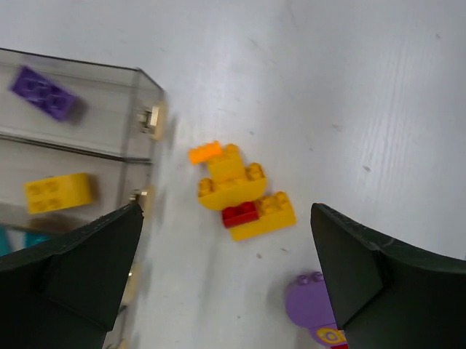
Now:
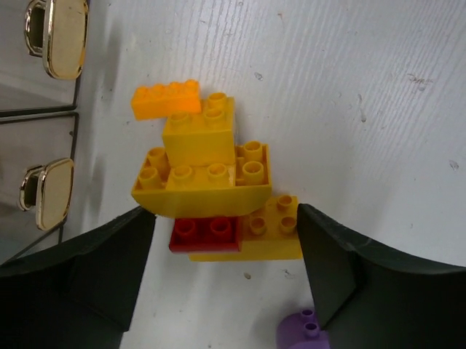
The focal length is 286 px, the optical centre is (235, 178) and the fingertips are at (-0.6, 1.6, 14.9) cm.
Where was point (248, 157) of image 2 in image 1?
[252, 169]
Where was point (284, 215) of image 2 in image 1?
[280, 199]
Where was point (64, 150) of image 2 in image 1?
[143, 185]
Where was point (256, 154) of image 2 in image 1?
[255, 167]
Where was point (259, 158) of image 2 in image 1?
[257, 168]
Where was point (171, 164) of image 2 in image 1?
[214, 181]
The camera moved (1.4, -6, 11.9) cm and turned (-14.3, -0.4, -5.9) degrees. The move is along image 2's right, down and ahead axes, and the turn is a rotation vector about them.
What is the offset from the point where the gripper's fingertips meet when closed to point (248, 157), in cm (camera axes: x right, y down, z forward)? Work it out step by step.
In image 1: (252, 169)
Lens distortion: small
Corrected for the turn = (252, 169) rotated by (14.3, 0.4, 5.9) degrees = (259, 98)
Parallax in y = 98 − 157 = -59 px
Pixels from centre = 98 − 178 = -80 px
Depth = (focal length × move down − pixels from centre × move ahead) / parallax = (286 × (-6) − (-80) × 11.9) / (-59) = (-1716 − (-952)) / (-59) = -764 / (-59) = 12.9 cm
Right of the camera = (x − centre x) × depth / focal length = (248 − 235) × 12.9 / 286 = 0.6 cm
Down from the camera = (y − centre y) × depth / focal length = (157 − 178) × 12.9 / 286 = -0.9 cm
Offset = (right, down, depth) − fingertips = (0.6, -0.9, 12.9) − (-0.6, 1.6, 14.9) = (1.2, -2.5, -2.0) cm
Would the fingertips close on that exact spot? no
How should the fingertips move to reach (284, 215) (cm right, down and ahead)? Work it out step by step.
In image 1: (280, 199)
Lens distortion: small
Corrected for the turn = (280, 199) rotated by (14.3, 0.4, 5.9) degrees = (284, 132)
Parallax in y = 132 − 215 = -83 px
Pixels from centre = 132 − 178 = -46 px
Depth = (focal length × move down − pixels from centre × move ahead) / parallax = (286 × (-6) − (-46) × 11.9) / (-83) = (-1716 − (-547.4)) / (-83) = -1168.6 / (-83) = 14.1 cm
Right of the camera = (x − centre x) × depth / focal length = (284 − 235) × 14.1 / 286 = 2.4 cm
Down from the camera = (y − centre y) × depth / focal length = (215 − 178) × 14.1 / 286 = 1.8 cm
Offset = (right, down, depth) − fingertips = (2.4, 1.8, 14.1) − (-0.6, 1.6, 14.9) = (3.0, 0.2, -0.8) cm
Would the fingertips close on that exact spot? maybe
